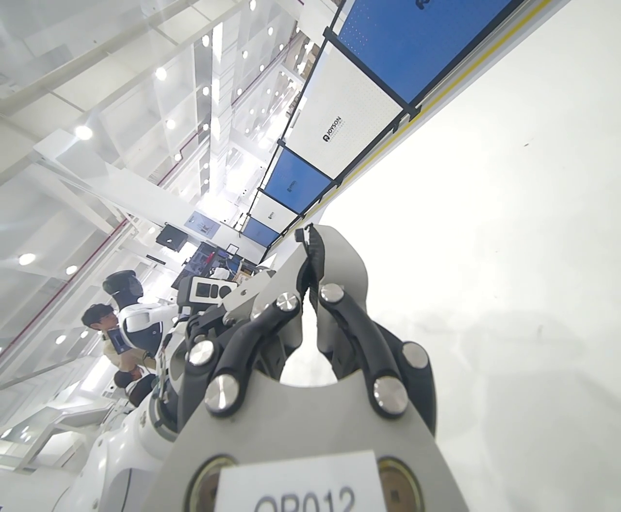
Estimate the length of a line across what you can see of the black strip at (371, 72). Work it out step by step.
Real span ~ 108.4 cm
Endpoints: (324, 32), (414, 110)
Span in pixels = sqrt((414 - 324)**2 + (110 - 32)**2) = 119 px
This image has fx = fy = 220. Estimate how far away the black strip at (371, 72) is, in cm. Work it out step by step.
Depth = focal length * real span / span in pixels = 220 * 108.4 / 119 = 200.4 cm
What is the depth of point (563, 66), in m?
0.21
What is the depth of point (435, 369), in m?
0.17
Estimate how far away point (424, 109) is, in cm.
200.3
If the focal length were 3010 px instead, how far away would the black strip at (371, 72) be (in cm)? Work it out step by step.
Depth = focal length * real span / span in pixels = 3010 * 108.4 / 119 = 2741.9 cm
